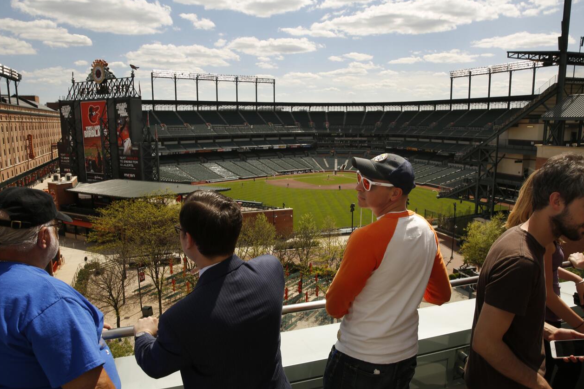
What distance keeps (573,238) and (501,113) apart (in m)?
70.6

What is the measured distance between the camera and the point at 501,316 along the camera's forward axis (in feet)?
7.40

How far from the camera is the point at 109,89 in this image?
42284 millimetres

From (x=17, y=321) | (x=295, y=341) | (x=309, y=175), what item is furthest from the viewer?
(x=309, y=175)

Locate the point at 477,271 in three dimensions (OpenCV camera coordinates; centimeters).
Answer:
(1054, 440, 2263)

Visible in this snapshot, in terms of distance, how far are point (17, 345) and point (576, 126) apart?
3373 centimetres

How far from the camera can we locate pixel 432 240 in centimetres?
269

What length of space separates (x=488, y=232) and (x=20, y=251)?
81.6 feet

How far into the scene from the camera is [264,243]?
25.8m

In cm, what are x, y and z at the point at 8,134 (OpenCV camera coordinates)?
(-3782, -794, 5378)

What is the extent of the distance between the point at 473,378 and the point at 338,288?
1.15m

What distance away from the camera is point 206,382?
6.64 feet

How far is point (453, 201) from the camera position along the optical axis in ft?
146

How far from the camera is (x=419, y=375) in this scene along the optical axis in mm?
3288

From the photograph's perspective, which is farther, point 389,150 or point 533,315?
point 389,150

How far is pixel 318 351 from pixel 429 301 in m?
0.94

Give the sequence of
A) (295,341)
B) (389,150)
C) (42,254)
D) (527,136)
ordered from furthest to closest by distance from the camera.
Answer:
1. (389,150)
2. (527,136)
3. (295,341)
4. (42,254)

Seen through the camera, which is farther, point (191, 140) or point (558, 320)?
point (191, 140)

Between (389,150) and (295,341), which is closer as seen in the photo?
(295,341)

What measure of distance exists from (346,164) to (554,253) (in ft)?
230

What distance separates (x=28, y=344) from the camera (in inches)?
70.2

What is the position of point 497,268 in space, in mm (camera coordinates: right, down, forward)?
(1175, 425, 2283)

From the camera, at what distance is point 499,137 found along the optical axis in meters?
36.4
